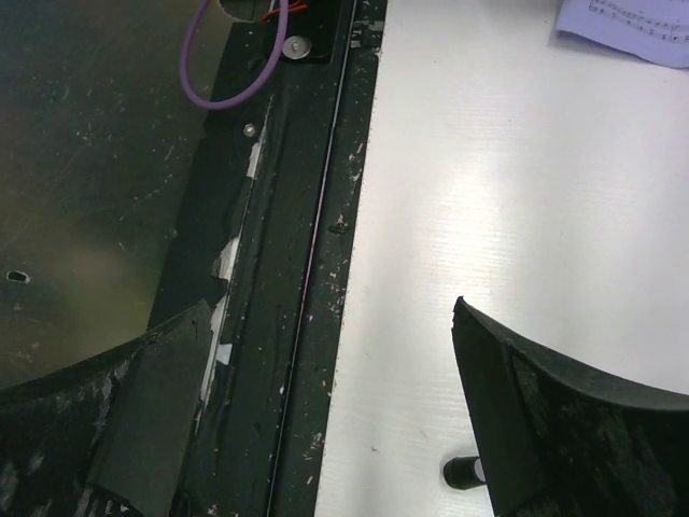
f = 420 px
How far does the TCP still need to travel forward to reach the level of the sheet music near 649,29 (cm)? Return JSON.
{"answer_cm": 33.6}

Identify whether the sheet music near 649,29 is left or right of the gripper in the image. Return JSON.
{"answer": "right"}

